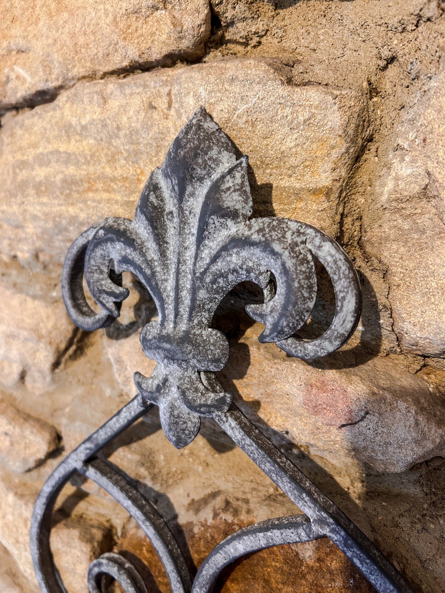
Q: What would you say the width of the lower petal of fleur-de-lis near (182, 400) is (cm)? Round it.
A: Approximately 4 cm.
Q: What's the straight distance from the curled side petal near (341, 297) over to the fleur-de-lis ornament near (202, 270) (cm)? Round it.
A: Approximately 6 cm.
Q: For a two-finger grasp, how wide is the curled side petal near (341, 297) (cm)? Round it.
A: Approximately 4 cm.
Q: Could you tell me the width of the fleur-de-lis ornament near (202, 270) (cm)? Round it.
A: Approximately 11 cm.
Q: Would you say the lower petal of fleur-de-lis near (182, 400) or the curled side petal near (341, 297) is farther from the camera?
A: The lower petal of fleur-de-lis.
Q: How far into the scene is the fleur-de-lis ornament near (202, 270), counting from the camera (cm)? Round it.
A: Approximately 22 cm.
